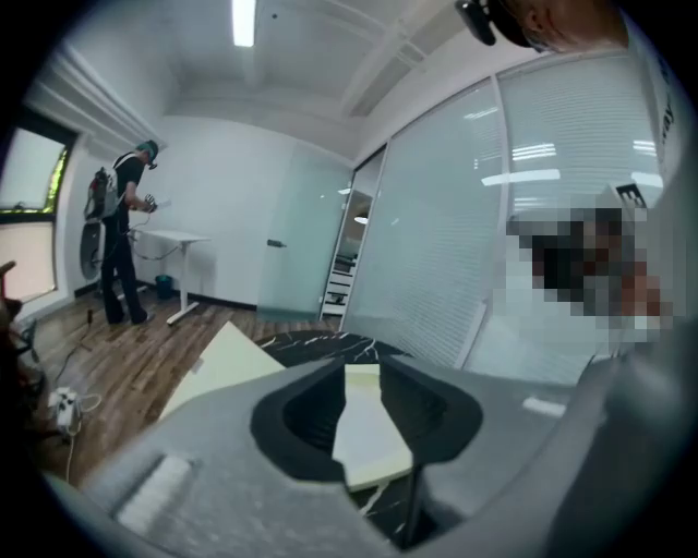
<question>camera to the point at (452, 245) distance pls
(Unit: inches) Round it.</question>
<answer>26 in.</answer>
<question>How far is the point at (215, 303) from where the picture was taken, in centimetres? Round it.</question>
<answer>170 cm.</answer>
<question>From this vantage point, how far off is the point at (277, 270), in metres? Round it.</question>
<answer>1.83 m.</answer>
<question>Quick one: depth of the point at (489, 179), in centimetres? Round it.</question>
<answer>51 cm.</answer>
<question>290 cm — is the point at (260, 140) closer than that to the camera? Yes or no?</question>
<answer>Yes.</answer>
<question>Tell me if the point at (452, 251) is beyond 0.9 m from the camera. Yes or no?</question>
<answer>No.</answer>
